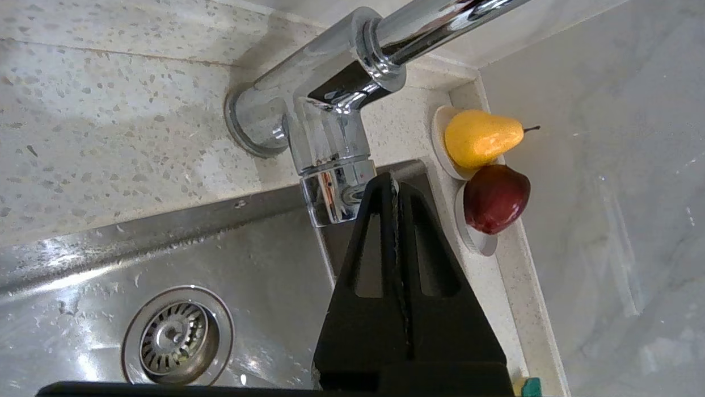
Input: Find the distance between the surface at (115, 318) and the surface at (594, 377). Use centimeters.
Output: 62.2 centimeters
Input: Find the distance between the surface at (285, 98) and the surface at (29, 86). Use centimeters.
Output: 12.2 centimeters
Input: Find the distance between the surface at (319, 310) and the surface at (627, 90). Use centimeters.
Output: 51.1 centimeters
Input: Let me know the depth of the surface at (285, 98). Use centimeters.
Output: 23.0 centimeters
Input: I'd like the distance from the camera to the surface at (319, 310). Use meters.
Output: 0.572 meters
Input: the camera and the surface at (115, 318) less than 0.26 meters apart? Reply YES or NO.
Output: NO
